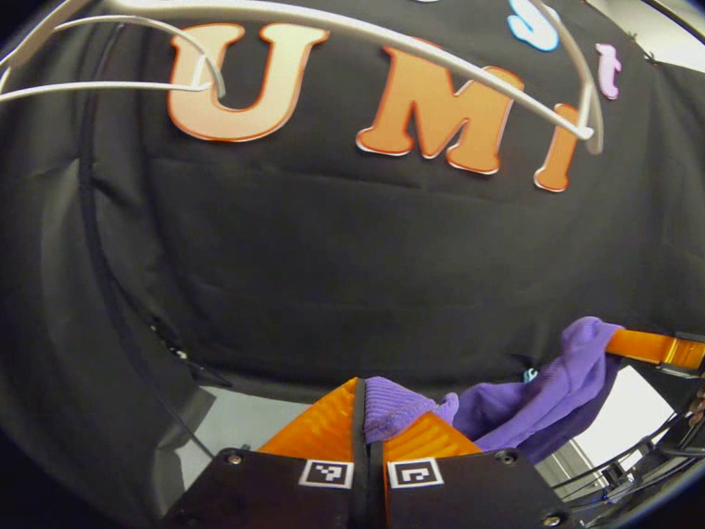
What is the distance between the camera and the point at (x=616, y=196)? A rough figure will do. Looks like 61 cm.
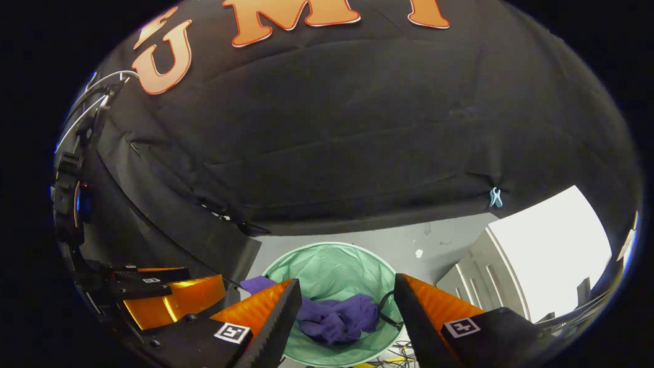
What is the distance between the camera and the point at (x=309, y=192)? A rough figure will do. Looks like 88 cm.
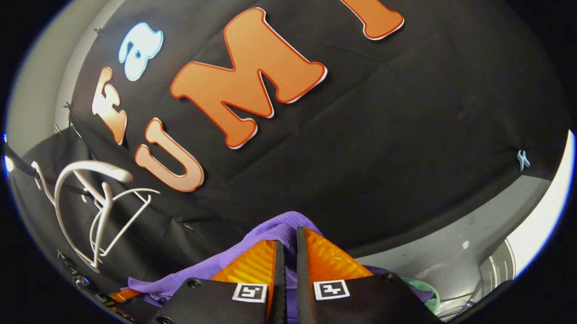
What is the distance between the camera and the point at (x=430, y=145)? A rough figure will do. Looks like 51 cm.
